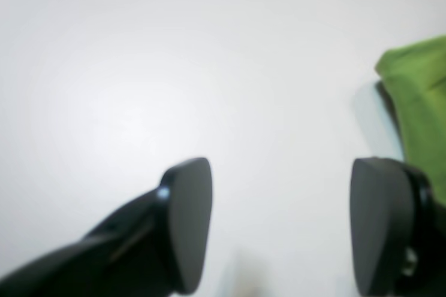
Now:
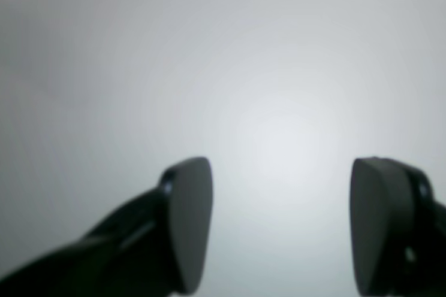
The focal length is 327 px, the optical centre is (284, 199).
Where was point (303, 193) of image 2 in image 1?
out of view
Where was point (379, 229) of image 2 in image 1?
on the gripper
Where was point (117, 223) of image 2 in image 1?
on the gripper
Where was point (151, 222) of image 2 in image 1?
on the gripper
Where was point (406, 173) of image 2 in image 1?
on the gripper
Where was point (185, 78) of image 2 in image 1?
out of view
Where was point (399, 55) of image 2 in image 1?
out of view
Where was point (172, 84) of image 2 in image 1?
out of view
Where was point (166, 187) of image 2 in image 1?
on the gripper
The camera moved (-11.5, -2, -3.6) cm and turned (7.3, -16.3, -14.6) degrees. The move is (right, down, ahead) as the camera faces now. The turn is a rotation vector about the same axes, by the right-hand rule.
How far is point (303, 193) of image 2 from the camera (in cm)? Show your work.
Match in image 1: out of view, so can't triangulate
Depth by eye ~ 22.2 cm
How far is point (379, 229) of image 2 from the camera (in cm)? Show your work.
Match in image 1: it moves with the camera, so can't triangulate
Depth by eye ~ 8.3 cm
